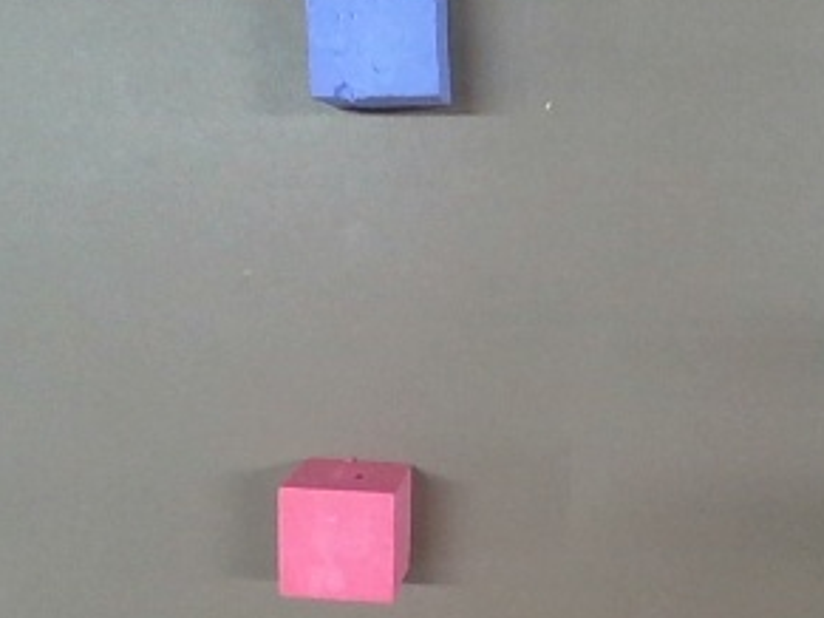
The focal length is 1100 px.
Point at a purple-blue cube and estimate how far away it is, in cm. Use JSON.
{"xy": [380, 38], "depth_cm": 51.2}
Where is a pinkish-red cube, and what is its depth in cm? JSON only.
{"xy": [338, 534], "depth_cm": 56.0}
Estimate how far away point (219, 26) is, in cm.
56.5
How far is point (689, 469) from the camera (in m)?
0.608
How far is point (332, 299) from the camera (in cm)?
59.3
